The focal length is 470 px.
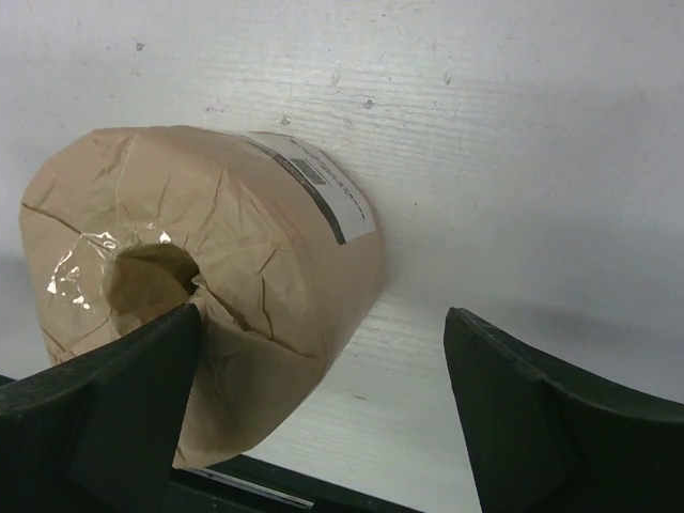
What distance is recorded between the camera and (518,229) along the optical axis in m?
0.217

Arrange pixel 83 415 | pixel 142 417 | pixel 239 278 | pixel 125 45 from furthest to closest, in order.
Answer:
1. pixel 125 45
2. pixel 239 278
3. pixel 142 417
4. pixel 83 415

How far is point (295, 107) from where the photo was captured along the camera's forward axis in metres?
0.232

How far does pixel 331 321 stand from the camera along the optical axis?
0.455 ft

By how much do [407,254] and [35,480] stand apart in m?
0.187

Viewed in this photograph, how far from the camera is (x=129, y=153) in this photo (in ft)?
0.432

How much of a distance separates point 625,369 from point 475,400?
0.140m

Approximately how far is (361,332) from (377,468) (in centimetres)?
7.9

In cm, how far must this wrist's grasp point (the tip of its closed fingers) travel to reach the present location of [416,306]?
9.7

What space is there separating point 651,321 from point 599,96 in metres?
0.103

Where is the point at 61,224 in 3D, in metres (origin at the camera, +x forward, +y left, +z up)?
(0.134, 0.083, 0.009)

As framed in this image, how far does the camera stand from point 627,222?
0.206 metres

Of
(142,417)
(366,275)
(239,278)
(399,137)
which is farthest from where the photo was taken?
(399,137)

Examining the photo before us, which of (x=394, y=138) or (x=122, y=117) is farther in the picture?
(x=122, y=117)

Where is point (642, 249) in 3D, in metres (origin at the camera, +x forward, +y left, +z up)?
(0.206, -0.133, 0.003)

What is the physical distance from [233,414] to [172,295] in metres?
0.043

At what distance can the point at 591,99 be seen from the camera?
0.659 ft

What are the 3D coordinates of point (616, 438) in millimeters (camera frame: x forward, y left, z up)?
(62, -36, -24)

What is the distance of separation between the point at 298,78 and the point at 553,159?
0.126 meters

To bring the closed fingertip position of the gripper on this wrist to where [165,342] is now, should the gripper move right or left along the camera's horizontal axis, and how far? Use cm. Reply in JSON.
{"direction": "left", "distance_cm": 3.7}

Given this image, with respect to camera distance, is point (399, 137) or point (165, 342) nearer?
point (165, 342)

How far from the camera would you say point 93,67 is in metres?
0.255

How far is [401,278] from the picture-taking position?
235 millimetres

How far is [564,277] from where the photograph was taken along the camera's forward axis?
0.710 ft

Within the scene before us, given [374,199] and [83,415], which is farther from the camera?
[374,199]

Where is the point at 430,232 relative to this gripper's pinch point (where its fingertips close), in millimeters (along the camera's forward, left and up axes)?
(78, -49, 30)

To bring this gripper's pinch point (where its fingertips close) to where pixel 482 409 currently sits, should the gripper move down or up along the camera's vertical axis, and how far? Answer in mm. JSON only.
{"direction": "down", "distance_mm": 19}
